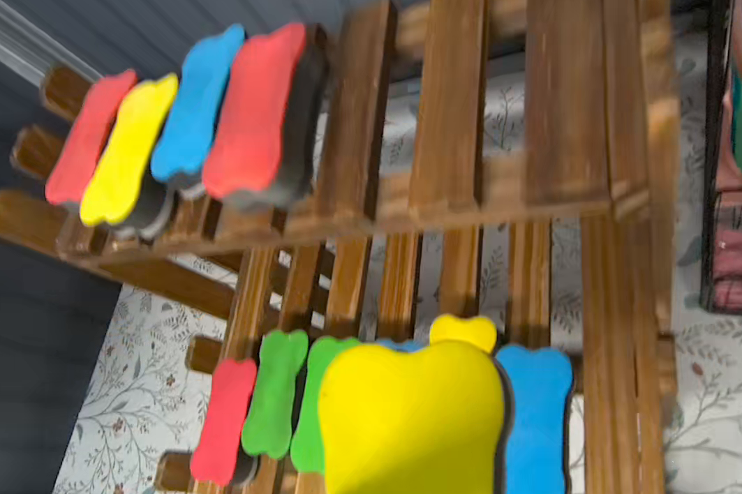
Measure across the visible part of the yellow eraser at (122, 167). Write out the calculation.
Actual span ≈ 7.2 cm
Edges: (100, 223), (157, 80)
Span in the image = √((157 − 100)² + (223 − 80)²) = 154 px
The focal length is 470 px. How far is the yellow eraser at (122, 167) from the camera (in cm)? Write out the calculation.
Depth = focal length × actual span ÷ span in the image = 470 × 7.2 ÷ 154 = 22.0 cm
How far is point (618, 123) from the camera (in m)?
0.14
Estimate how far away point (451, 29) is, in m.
0.19
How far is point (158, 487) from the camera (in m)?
0.31
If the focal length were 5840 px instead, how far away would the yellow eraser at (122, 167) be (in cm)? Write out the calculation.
Depth = focal length × actual span ÷ span in the image = 5840 × 7.2 ÷ 154 = 273.0 cm
